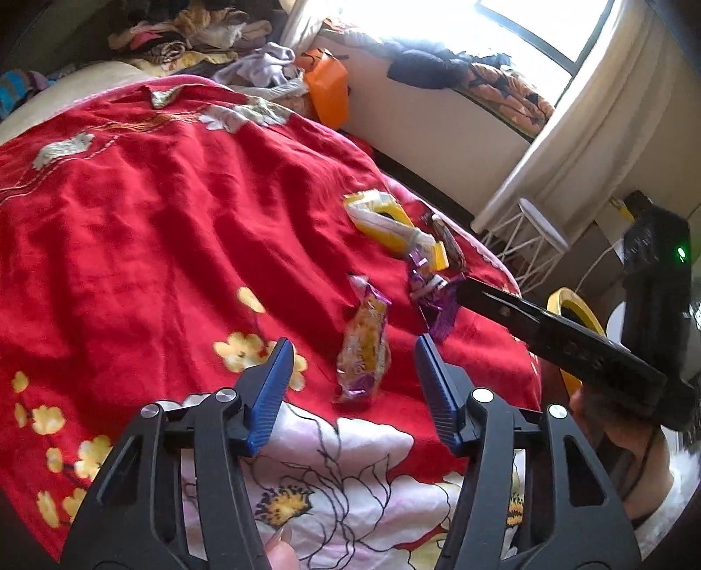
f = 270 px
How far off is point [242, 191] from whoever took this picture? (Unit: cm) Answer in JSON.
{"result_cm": 20.3}
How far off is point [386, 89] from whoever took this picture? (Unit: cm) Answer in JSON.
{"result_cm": 118.9}
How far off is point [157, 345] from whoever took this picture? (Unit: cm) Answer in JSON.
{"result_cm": 10.3}
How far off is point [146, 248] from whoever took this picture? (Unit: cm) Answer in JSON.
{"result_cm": 13.5}
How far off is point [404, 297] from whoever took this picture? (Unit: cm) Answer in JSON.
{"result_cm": 19.9}
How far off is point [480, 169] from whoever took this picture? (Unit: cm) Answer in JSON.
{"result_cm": 121.0}
